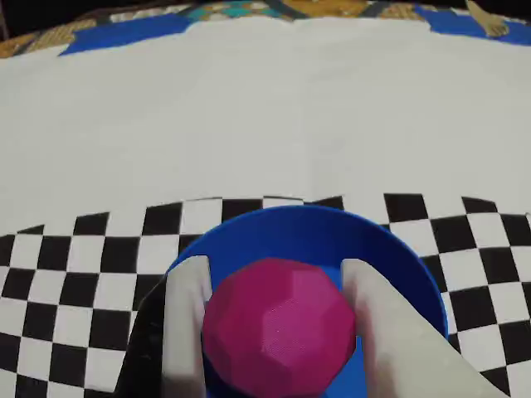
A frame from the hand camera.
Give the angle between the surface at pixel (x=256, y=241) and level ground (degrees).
87°

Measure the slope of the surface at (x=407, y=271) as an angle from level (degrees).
84°

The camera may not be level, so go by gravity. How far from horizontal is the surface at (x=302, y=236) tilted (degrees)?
90°

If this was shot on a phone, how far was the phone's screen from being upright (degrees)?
50°

